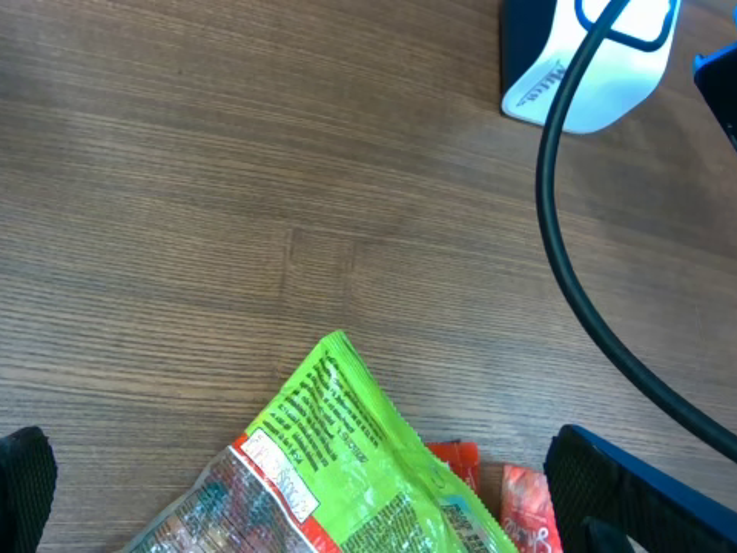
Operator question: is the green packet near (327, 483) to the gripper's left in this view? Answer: no
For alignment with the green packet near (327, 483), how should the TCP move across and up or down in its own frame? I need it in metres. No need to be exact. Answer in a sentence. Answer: The sideways and vertical offset from the gripper's axis to the green packet near (327, 483) is 0.01 metres to the right and 0.11 metres down.
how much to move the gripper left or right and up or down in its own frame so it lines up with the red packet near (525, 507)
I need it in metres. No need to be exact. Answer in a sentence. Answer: In the gripper's own frame, pointing the fingers straight at the red packet near (525, 507) calls for a shift of 0.12 metres to the right and 0.15 metres down.
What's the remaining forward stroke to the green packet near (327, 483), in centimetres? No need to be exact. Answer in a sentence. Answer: Moving straight along its axis, the tool tip reaches the level of the green packet near (327, 483) after 9 centimetres.
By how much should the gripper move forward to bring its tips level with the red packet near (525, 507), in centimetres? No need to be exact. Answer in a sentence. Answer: The red packet near (525, 507) lies ahead of the gripper tips, along the gripper axis, by 11 centimetres.
